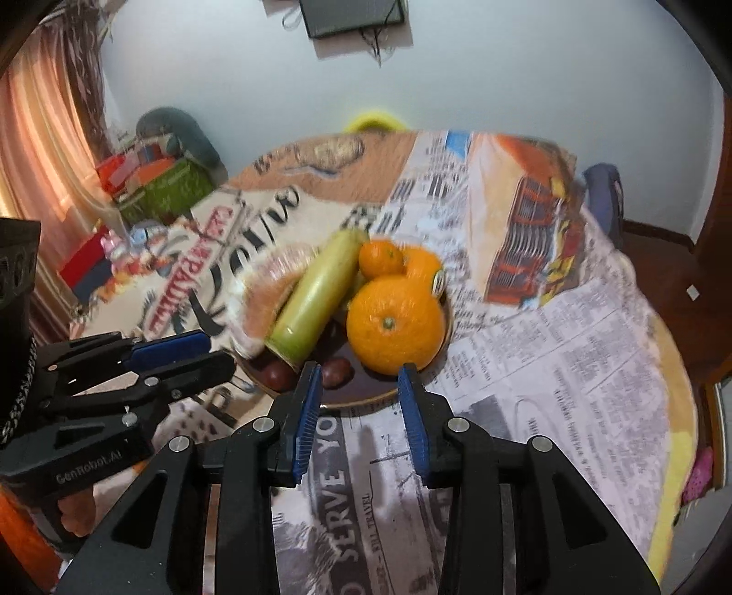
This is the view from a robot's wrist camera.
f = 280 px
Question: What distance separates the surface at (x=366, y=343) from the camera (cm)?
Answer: 17.7 centimeters.

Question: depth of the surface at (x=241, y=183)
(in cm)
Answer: 47.6 centimeters.

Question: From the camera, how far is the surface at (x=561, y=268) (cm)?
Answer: 23.9 centimeters.

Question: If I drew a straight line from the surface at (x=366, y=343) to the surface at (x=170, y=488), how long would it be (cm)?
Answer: 14.1 centimeters.

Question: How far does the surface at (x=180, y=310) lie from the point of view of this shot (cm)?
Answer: 29.1 centimeters.

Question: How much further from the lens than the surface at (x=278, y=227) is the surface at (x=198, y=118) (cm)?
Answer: 75.5 centimeters.

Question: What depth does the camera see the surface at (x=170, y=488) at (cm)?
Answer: 4.8 centimeters.

